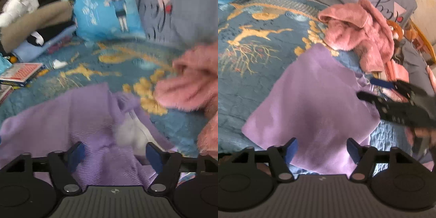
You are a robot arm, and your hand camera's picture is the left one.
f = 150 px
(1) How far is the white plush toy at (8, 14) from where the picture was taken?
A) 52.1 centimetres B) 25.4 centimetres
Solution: A) 52.1 centimetres
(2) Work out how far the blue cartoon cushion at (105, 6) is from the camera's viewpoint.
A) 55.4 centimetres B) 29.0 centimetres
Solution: A) 55.4 centimetres
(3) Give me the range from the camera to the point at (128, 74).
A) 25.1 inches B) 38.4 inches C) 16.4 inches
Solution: C) 16.4 inches
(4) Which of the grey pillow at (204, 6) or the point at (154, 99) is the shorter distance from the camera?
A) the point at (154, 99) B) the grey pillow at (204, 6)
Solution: A) the point at (154, 99)
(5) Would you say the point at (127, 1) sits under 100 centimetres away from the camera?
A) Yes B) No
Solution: A) Yes
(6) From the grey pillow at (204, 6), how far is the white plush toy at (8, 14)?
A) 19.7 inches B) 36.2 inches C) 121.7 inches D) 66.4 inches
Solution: B) 36.2 inches
